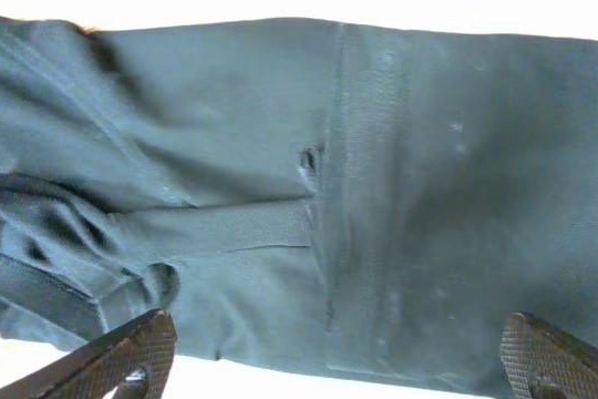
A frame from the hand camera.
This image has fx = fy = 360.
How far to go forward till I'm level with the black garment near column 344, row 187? Around 0.09 metres forward.
